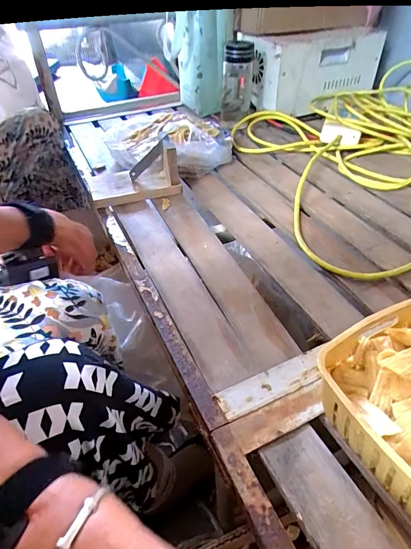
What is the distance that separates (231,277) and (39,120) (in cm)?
51.7

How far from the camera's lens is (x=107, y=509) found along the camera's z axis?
0.198 m

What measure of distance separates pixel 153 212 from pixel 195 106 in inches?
20.58

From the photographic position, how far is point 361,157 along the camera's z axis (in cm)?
75.2

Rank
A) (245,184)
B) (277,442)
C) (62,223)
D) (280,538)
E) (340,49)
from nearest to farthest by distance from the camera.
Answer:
(280,538) < (277,442) < (62,223) < (245,184) < (340,49)

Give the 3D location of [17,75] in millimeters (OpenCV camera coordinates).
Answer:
(-379, -400, 728)

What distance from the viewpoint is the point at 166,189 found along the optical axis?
63.7 centimetres

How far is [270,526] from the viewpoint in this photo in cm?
28.8

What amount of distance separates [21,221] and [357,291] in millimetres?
421

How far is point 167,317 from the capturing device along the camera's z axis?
45.2 cm

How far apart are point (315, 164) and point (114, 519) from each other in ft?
2.287

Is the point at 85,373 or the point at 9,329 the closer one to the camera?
the point at 85,373

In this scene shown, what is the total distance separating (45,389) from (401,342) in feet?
1.022

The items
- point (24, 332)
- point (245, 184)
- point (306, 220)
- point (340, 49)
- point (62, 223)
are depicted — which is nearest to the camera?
point (24, 332)

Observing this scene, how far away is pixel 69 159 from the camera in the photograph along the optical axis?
82.5cm

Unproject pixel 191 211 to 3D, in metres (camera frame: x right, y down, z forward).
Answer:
(-0.025, -0.111, 0.637)

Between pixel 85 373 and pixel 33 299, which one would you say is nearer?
pixel 85 373

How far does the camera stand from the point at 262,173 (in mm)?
695

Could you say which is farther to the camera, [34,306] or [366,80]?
[366,80]

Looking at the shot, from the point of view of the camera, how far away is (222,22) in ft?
2.871

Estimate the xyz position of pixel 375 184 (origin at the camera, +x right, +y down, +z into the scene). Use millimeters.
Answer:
(316, -167, 674)

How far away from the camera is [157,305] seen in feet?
1.529

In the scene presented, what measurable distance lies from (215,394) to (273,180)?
439 mm
